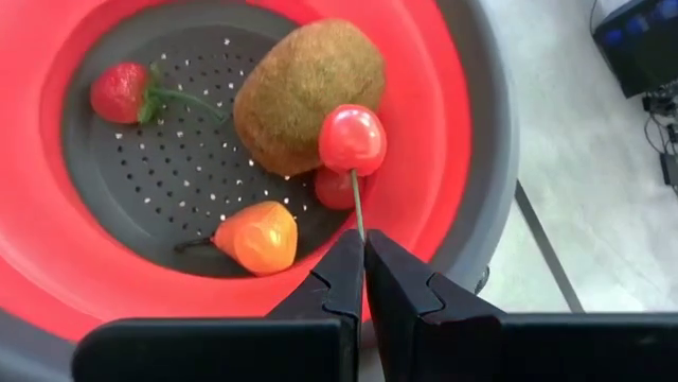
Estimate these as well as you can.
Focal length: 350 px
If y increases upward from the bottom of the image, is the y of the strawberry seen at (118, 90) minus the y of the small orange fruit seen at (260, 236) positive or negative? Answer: positive
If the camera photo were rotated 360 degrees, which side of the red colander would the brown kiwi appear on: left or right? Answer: left
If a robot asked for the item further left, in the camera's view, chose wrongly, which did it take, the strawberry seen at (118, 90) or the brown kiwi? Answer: the brown kiwi
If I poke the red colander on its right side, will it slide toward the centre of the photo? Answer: yes
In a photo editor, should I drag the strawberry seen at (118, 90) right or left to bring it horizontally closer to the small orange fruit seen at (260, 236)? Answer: right
